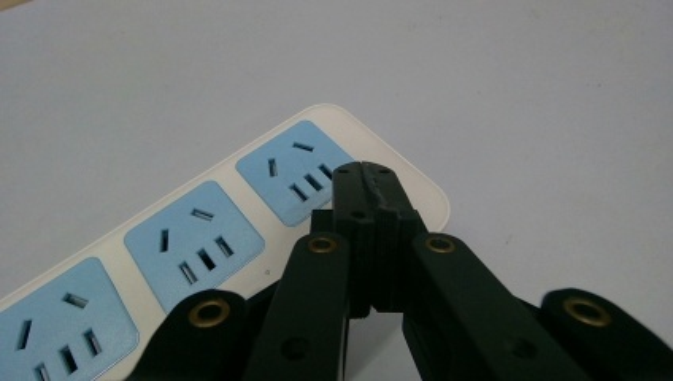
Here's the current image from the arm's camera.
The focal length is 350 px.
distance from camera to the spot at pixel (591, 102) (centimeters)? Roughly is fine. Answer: I'd say 18 centimeters.
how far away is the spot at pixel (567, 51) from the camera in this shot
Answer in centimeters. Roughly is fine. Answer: Roughly 20 centimeters.
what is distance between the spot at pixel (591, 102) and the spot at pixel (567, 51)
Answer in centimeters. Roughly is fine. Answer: The distance is about 4 centimeters.
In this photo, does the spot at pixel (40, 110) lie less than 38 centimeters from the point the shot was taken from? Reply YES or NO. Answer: YES
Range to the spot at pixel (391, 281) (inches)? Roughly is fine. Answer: Depth: 3 inches.
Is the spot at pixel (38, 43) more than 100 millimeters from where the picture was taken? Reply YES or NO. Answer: YES
